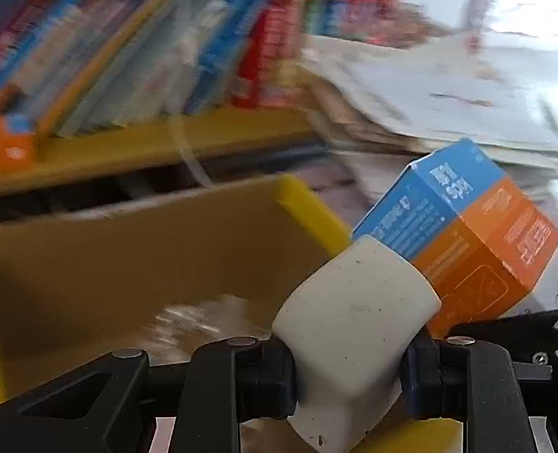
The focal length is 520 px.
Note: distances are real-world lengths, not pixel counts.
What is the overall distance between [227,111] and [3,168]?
302 mm

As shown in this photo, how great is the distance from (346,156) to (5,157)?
1.190 feet

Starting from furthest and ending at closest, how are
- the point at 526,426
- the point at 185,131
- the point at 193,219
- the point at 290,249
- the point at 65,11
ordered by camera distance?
the point at 185,131
the point at 65,11
the point at 290,249
the point at 193,219
the point at 526,426

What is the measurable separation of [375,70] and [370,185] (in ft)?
0.597

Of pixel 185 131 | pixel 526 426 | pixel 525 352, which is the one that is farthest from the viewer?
pixel 185 131

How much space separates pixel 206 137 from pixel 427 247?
475 mm

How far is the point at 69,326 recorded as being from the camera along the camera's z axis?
360mm

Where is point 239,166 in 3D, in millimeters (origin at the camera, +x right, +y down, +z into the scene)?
(-49, -73, 647)

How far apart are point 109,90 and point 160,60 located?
2.65 inches

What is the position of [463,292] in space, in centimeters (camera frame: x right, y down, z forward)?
(6.0, 2.2, 16.3)

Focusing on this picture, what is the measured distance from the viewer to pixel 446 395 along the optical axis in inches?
3.81

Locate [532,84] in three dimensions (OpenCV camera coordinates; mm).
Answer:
(559, -315, 1039)

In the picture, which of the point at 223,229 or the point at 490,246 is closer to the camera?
the point at 490,246

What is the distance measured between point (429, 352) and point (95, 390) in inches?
2.67

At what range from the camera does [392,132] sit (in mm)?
487

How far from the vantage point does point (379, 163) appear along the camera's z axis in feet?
1.819

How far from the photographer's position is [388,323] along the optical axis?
0.376 ft

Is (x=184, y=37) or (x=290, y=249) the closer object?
(x=290, y=249)

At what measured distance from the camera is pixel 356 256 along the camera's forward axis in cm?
12.7

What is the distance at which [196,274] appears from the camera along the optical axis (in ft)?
1.283

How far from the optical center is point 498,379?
83 mm

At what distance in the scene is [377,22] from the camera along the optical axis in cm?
69.8

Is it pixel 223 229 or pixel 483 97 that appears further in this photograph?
pixel 483 97
